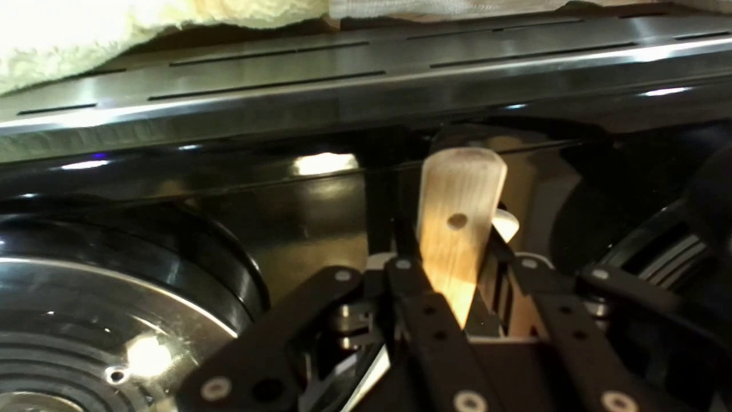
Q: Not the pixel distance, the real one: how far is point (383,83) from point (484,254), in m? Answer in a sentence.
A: Between point (383,83) and point (484,254), the distance is 0.102 m.
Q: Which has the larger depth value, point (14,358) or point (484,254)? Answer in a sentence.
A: Of point (14,358) and point (484,254), the one farther from the camera is point (14,358).
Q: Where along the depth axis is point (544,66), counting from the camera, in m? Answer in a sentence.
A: The photo places point (544,66) at a depth of 0.219 m.
